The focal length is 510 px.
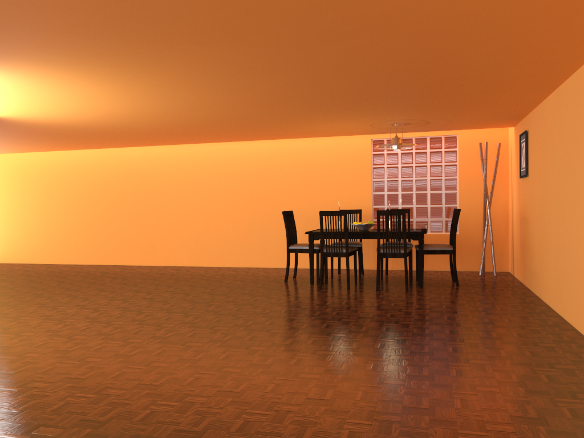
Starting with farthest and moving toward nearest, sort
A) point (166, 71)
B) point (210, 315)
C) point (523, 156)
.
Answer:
1. point (523, 156)
2. point (210, 315)
3. point (166, 71)

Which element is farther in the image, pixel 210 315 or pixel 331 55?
pixel 210 315

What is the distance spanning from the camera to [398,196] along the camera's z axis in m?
6.56

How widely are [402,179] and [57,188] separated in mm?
5273

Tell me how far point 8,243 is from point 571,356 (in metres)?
8.17

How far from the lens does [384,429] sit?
6.30ft

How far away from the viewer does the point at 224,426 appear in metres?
1.97

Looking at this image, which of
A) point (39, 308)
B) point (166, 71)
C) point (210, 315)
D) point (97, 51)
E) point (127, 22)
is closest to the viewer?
point (127, 22)

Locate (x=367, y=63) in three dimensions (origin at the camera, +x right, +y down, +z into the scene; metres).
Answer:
(0.46, -0.94, 3.06)

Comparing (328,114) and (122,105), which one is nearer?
(122,105)

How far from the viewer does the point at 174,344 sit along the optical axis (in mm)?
3176

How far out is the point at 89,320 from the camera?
3.88 m

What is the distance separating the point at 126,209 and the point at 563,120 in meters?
5.97

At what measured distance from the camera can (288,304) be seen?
4.41 m

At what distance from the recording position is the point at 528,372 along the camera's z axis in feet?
8.35

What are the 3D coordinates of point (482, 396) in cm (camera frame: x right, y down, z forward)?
(84, 78, 223)

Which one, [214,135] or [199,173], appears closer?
[214,135]

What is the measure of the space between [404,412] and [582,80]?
2.45 metres

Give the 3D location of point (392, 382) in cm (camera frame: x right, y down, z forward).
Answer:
(48, 79, 243)

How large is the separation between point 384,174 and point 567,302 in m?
3.30

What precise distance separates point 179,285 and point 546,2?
4445mm

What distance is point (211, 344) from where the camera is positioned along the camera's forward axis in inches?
124

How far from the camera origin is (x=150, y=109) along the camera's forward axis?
14.5ft
